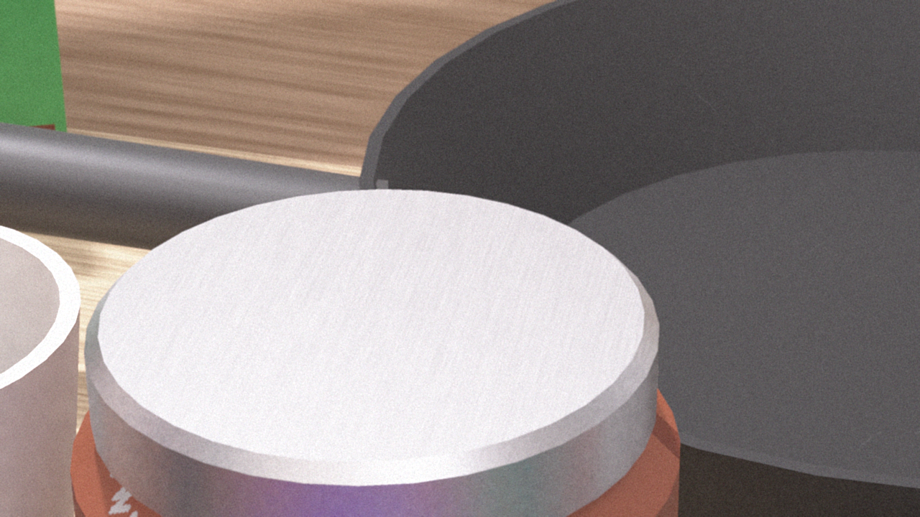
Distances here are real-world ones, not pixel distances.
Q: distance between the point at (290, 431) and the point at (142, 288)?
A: Around 42 millimeters, point to point.
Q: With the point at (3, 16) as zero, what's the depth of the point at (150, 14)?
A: Around 134 millimeters, I think.
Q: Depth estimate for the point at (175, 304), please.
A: Maybe 337 millimeters.
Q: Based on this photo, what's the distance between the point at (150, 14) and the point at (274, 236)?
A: Roughly 378 millimeters in a straight line.
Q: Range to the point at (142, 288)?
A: Roughly 341 millimeters.
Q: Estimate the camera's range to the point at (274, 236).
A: Its depth is about 353 millimeters.
